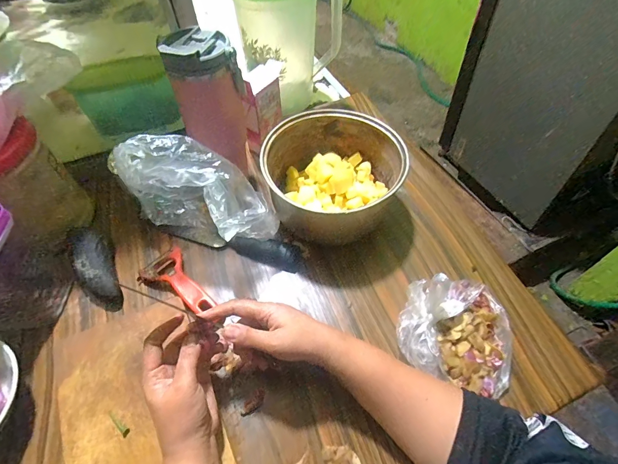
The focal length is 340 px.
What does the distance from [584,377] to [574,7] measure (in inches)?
32.21

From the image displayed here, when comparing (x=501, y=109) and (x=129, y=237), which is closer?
(x=129, y=237)

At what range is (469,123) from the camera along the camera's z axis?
1292mm

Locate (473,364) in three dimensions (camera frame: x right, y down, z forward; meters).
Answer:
(0.195, 0.157, 0.404)

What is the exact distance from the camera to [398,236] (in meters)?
0.53

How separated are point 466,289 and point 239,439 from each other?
33.2 centimetres

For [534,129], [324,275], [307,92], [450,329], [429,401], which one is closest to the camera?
[429,401]

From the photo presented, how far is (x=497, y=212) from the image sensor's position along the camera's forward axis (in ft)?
4.14

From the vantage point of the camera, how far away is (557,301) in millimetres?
1157

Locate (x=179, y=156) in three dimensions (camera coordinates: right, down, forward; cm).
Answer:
(-15.0, -8.7, 39.5)

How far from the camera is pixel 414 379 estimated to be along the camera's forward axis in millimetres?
351

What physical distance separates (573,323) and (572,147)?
0.58 metres

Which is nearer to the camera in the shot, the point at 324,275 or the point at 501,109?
the point at 324,275

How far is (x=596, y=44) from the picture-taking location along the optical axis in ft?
2.38

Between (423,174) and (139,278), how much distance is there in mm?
494

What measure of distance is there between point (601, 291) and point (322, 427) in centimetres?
110.5

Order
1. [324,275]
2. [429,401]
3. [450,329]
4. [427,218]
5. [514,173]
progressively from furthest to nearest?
[514,173] → [427,218] → [324,275] → [450,329] → [429,401]

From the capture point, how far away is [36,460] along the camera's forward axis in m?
0.37

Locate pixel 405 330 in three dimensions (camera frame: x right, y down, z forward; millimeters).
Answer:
(119, 122, 419)

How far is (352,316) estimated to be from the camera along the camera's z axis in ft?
1.51

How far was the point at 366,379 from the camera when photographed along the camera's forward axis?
346mm

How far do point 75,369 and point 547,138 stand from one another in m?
1.26

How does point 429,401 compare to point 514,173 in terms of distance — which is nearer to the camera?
point 429,401
